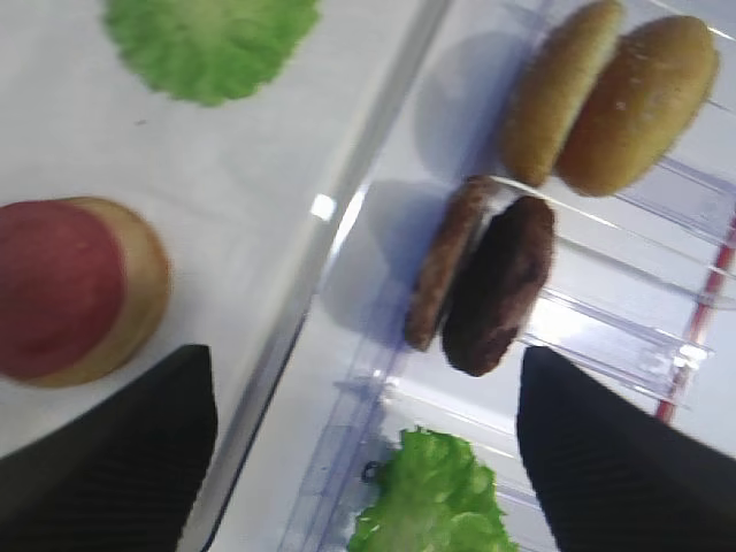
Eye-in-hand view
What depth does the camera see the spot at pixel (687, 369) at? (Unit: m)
Approximately 0.341 metres

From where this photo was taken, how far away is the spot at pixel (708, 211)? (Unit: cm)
Approximately 34.6 centimetres

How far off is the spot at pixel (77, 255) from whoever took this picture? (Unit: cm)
Approximately 27.8 centimetres

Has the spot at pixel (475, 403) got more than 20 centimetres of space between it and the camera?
Yep

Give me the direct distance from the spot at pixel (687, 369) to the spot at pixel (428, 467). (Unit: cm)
Approximately 18.3 centimetres

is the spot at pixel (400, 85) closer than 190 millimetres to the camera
Nope

